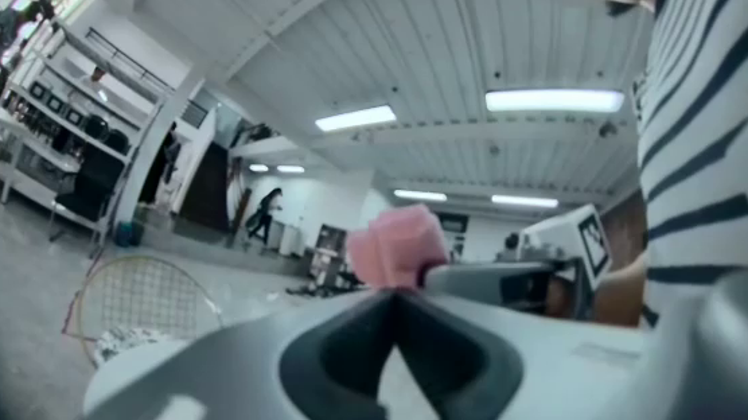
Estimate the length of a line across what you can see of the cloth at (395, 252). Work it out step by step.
Physical size ≈ 8.1 cm
Endpoints: (358, 277), (440, 224)
Size in pixels = √((440 - 358)² + (277 - 224)²) = 98 px
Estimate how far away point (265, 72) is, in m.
2.351
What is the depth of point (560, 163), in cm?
251.8
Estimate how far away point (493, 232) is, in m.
4.473
